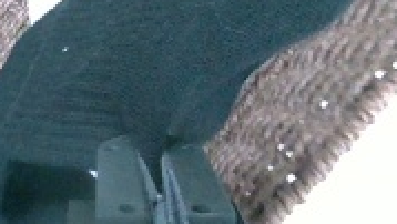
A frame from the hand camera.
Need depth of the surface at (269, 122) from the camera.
0.250 meters.
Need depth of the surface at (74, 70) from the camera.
0.141 meters.
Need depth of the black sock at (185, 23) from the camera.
0.141 meters.
